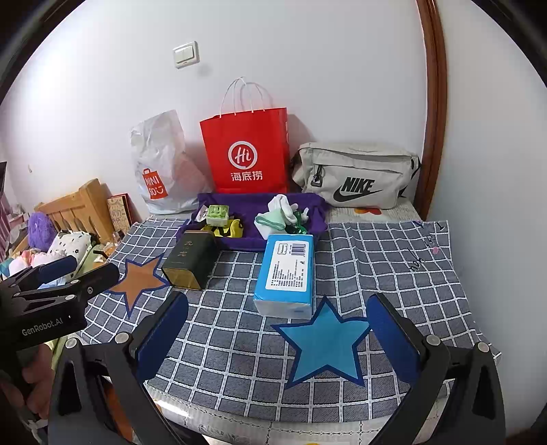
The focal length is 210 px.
measured depth of pixel (274, 87) (millimeters) ... 532
measured depth of pixel (251, 249) (millimeters) ... 462
camera-to-pixel (199, 165) distance (millimeters) ... 714
